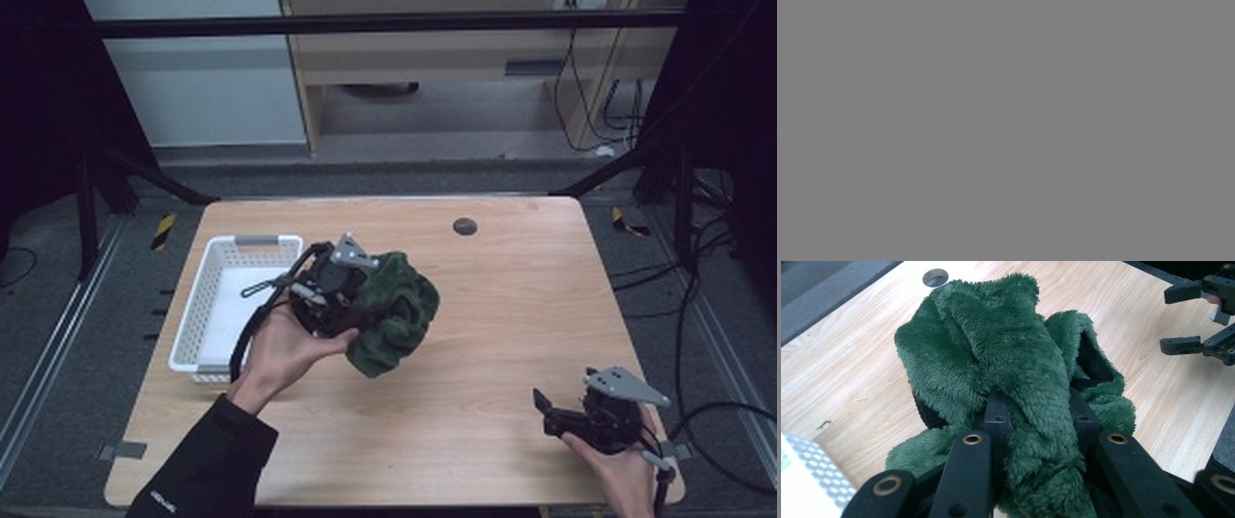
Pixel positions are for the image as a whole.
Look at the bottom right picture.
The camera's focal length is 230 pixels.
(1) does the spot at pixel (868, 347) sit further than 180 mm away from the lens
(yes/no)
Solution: yes
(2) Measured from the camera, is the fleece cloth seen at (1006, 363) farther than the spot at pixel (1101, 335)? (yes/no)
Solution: no
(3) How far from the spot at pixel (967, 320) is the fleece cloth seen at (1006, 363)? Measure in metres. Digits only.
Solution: 0.025
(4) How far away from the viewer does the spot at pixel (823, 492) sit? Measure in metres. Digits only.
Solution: 0.216
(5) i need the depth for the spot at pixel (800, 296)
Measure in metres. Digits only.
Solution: 1.210
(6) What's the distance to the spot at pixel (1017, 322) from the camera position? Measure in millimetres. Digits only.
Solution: 95
